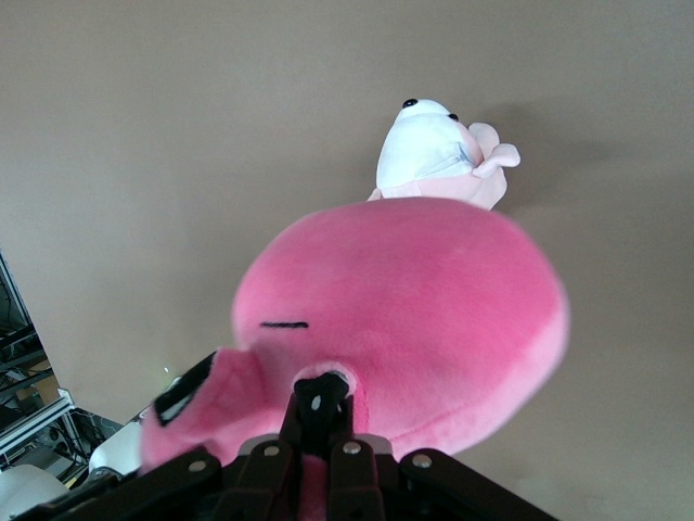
[request] Work out which of the surface at <331, 291> and the surface at <381, 130> is closer to the camera.
[reply] the surface at <331, 291>
[request] which one closer to camera, the surface at <234, 197> or the surface at <476, 40>?
[reply] the surface at <476, 40>
[request] Give me the depth of the surface at <420, 355>. (in centimeters)
[reply] approximately 17.8 cm
[request] What is the depth value of the surface at <484, 197> in centimeters?
[reply] approximately 47.3 cm
[request] The surface at <79, 240> is how far from the camera in centimeters?
[reply] approximately 99.0 cm
